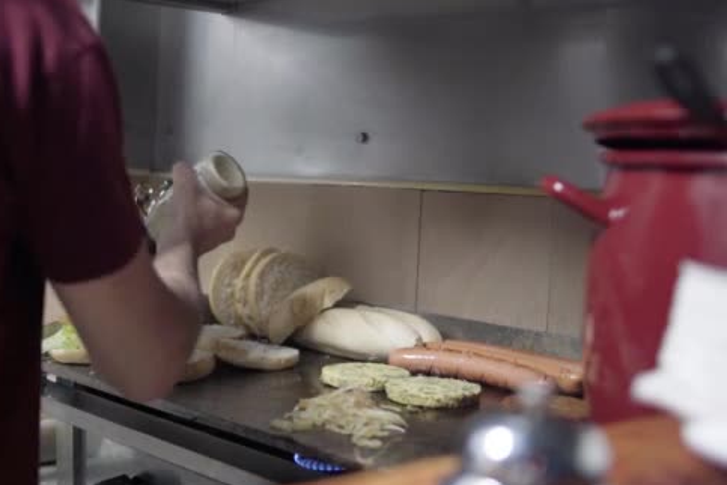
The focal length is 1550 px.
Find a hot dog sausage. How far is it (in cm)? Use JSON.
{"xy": [465, 368], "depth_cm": 207.2}
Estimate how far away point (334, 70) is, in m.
2.528
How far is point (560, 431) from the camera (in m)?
1.159
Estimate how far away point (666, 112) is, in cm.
139.6
